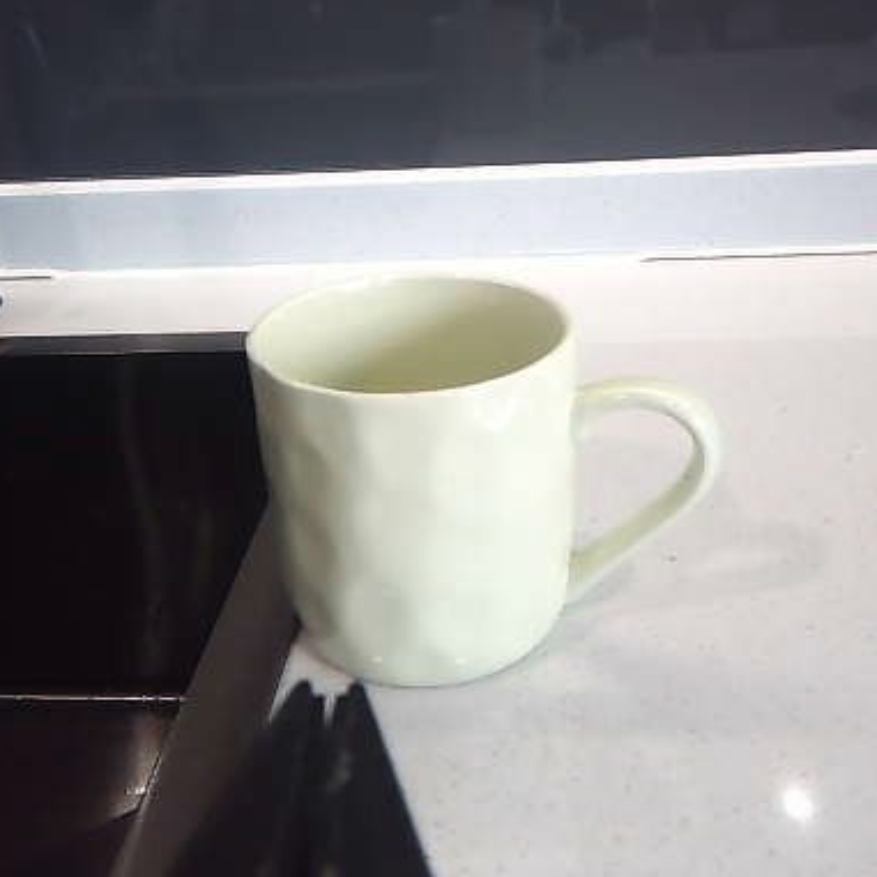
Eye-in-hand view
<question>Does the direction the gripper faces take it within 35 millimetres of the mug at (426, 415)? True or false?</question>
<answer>false</answer>
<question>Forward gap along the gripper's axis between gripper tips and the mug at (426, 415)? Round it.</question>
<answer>13 centimetres</answer>
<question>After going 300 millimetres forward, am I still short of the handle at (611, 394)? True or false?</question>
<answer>false</answer>
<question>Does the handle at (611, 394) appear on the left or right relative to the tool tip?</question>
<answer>right</answer>
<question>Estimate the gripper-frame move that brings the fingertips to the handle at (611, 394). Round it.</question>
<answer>right: 5 centimetres, then down: 8 centimetres, then forward: 16 centimetres</answer>
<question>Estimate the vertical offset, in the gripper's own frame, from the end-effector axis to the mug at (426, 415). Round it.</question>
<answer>down: 6 centimetres</answer>
